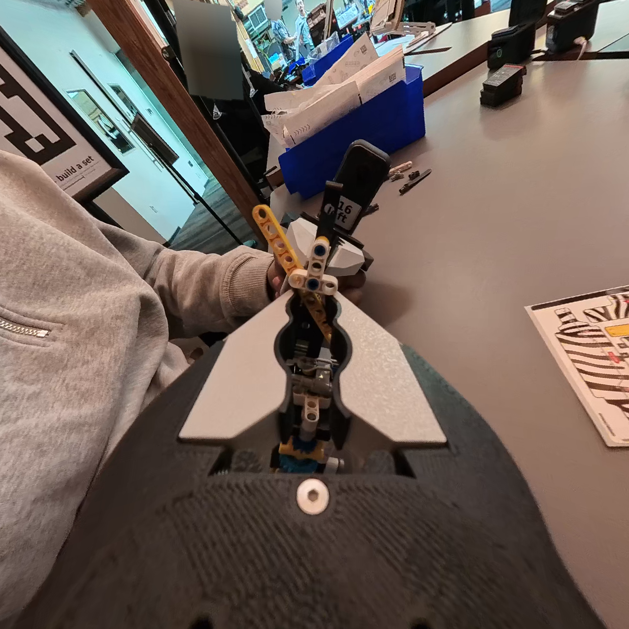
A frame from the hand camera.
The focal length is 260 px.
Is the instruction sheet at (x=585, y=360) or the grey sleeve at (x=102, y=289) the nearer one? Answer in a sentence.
Between the instruction sheet at (x=585, y=360) and the grey sleeve at (x=102, y=289), the lens is nearest to the instruction sheet.
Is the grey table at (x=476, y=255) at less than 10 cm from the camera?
nope
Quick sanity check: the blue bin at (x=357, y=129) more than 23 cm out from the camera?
yep
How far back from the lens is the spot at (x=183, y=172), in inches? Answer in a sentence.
In camera coordinates, the spot at (x=183, y=172) has a depth of 196.5 in.
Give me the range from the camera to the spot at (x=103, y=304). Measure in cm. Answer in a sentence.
In this image, the depth of the spot at (x=103, y=304) is roughly 25.7 cm.
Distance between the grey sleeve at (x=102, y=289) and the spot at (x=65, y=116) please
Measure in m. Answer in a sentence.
Measured in 3D, the distance from the grey sleeve at (x=102, y=289) to the spot at (x=65, y=116) is 0.555 m.
